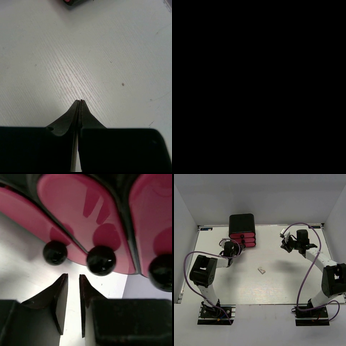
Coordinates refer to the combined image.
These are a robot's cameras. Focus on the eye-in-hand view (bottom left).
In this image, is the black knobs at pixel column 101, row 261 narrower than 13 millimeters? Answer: no
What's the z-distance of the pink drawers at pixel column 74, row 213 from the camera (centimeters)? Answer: That's 9.8 centimeters.
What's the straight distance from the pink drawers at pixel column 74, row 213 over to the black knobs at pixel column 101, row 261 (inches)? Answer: Looks like 2.1 inches.
